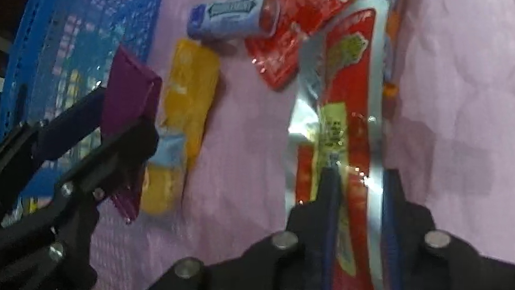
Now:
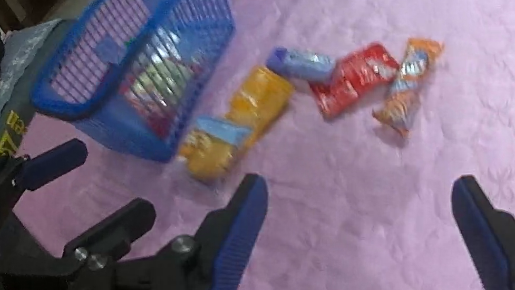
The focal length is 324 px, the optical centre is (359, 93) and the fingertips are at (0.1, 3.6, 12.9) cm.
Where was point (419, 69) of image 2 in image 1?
out of view
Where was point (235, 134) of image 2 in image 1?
[169, 150]
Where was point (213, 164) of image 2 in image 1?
[158, 198]
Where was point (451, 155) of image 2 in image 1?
[480, 114]
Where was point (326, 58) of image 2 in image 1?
out of view
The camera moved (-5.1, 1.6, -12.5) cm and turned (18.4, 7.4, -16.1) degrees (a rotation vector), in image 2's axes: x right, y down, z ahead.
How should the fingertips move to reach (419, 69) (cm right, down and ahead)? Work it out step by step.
Match in image 1: out of view, so can't triangulate
Depth by eye ~ 29.6 cm
Right of the camera ~ 5.6 cm
Down from the camera ~ -2.3 cm
From the fingertips = (right, down, depth) - fingertips = (5.6, -2.3, 29.6) - (0.1, 3.6, 12.9) = (5.5, -5.9, 16.7) cm
Between the fingers? no
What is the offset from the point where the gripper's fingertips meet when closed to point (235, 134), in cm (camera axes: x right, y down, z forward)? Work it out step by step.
Match in image 1: (169, 150)
Lens distortion: too large to triangulate
Depth by eye ~ 27.6 cm
Right of the camera ~ -11.2 cm
Down from the camera ~ 3.7 cm
From the fingertips = (right, down, depth) - fingertips = (-11.2, 3.7, 27.6) - (0.1, 3.6, 12.9) = (-11.3, 0.1, 14.7) cm
Between the fingers? no
